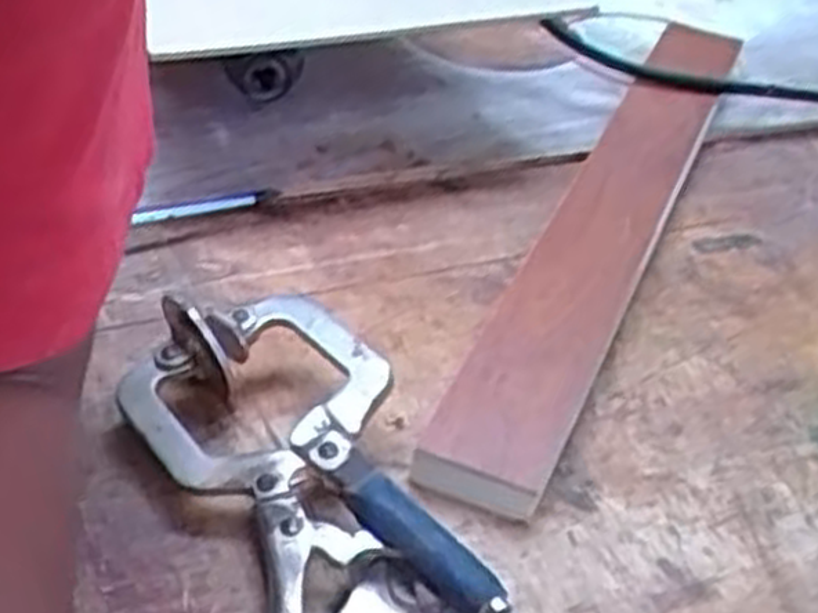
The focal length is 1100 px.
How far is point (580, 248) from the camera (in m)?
0.50
